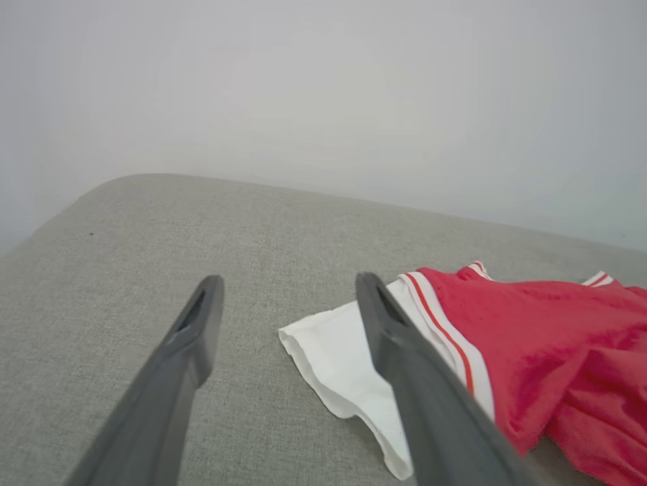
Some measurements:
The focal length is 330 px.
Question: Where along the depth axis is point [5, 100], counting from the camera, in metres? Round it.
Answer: Approx. 0.52 m

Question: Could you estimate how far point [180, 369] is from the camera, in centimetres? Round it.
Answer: Approx. 7 cm

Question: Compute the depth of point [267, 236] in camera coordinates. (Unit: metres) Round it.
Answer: Approx. 0.34 m

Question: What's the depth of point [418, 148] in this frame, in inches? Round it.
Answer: Approx. 23 in

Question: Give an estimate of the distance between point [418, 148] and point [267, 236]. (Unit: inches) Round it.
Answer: Approx. 14 in

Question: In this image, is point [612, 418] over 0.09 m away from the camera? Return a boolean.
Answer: True

